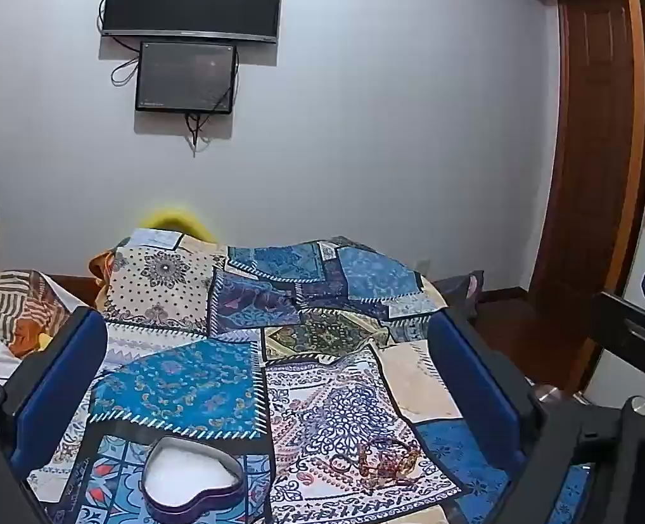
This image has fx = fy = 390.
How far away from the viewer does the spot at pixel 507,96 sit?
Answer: Approximately 186 cm
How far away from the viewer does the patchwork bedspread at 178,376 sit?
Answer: Approximately 50 cm
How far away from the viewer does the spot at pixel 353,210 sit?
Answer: Approximately 181 cm
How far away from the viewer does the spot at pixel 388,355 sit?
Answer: Approximately 60 cm
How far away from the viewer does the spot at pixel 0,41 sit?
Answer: Approximately 105 cm
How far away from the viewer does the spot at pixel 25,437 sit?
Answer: Approximately 6 cm
